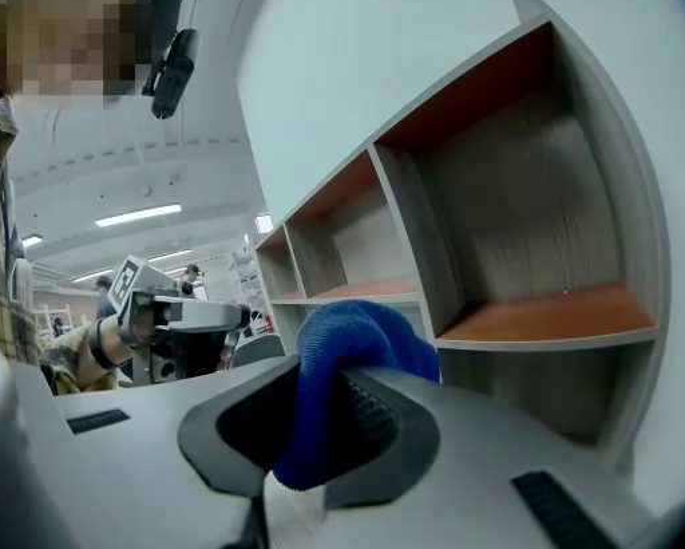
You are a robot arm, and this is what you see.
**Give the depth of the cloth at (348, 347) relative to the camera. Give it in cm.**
It's 10.3 centimeters away.

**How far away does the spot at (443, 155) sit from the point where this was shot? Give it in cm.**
About 28.6 centimeters from the camera.

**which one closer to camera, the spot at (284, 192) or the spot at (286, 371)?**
The spot at (286, 371) is closer.

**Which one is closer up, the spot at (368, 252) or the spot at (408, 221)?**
The spot at (408, 221), by the look of it.

